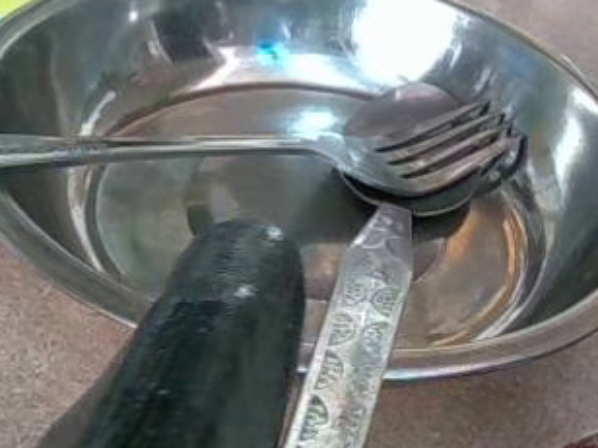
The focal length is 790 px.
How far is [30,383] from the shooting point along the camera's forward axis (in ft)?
0.475

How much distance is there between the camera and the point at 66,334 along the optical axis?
154 millimetres

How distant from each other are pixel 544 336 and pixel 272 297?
57 millimetres

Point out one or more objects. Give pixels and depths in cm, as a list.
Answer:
- fork [428,150]: 19.5 cm
- embossed spoon [340,394]: 10.2 cm

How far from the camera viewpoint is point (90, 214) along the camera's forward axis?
0.171m

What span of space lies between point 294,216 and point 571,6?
0.189 meters

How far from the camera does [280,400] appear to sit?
9.1 cm

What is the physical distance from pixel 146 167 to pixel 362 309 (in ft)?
0.300

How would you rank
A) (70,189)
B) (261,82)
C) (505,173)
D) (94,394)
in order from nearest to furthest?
(94,394) → (70,189) → (505,173) → (261,82)

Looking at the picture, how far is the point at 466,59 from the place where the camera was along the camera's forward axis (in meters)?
0.213

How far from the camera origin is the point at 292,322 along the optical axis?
0.098 meters

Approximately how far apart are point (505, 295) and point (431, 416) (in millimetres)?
41

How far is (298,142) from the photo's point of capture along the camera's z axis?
0.620 feet

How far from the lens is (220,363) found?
0.074 m

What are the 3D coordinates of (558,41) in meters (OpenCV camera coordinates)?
(0.097, -0.069, 0.281)

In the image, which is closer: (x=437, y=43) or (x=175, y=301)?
(x=175, y=301)

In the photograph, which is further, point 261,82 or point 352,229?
point 261,82

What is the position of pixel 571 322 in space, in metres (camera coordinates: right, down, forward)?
(0.047, 0.017, 0.129)
